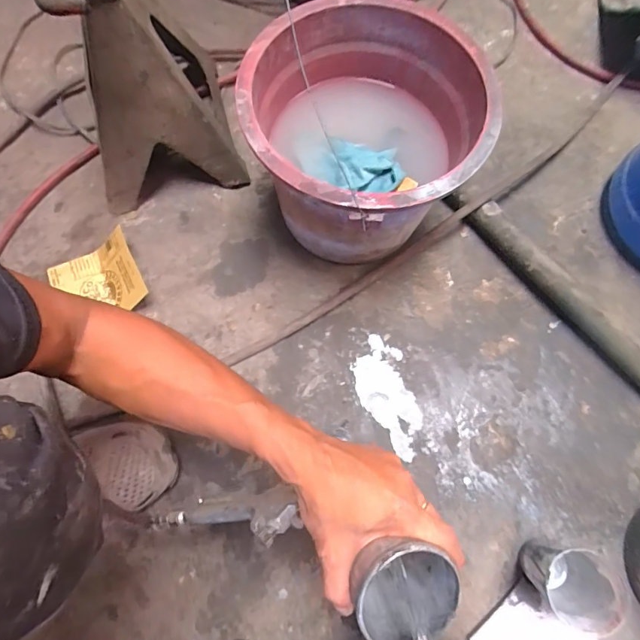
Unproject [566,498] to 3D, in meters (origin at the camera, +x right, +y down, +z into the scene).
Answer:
(0.310, 0.225, 0.536)

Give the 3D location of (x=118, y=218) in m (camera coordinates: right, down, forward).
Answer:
(-0.309, -0.156, 0.643)

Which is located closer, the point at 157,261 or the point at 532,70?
the point at 157,261

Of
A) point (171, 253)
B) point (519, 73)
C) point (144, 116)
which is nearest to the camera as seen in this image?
point (144, 116)

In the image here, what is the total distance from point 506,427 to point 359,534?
13.07 inches

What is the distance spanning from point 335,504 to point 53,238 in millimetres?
595

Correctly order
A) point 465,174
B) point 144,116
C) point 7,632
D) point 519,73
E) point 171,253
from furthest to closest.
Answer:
point 519,73, point 171,253, point 144,116, point 465,174, point 7,632

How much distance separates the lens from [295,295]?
2.004ft

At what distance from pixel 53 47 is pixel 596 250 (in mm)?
984

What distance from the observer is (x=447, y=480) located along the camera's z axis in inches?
21.50

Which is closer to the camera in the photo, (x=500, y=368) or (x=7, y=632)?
(x=7, y=632)

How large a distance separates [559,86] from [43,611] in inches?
35.98

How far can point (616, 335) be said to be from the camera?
0.557 m

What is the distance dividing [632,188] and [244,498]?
2.140 feet

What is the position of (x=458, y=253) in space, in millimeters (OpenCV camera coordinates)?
(208, -101, 635)

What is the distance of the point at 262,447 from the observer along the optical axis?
32.6cm

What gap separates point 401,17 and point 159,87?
31.0 centimetres

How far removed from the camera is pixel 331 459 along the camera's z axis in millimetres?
331

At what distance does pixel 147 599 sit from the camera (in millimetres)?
500

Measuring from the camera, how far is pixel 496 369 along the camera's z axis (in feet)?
1.928

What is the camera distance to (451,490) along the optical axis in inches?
21.35

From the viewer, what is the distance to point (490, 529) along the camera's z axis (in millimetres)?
535
